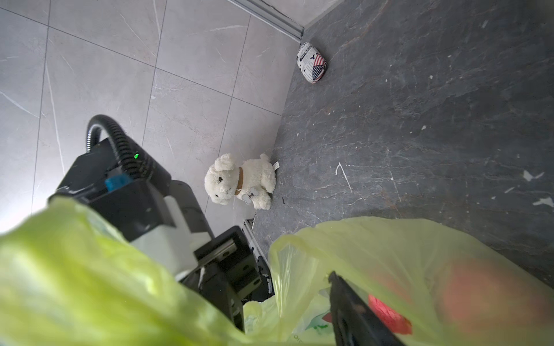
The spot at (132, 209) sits 0.085 m from the camera.
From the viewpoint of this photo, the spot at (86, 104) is 0.573 m away.
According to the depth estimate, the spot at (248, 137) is 0.769 m from the camera.
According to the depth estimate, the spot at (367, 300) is 0.204 m from the camera.
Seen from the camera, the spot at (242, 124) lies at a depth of 0.750 m.
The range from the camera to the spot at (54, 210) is 0.065 m.
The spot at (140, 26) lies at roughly 0.580 m from the camera.
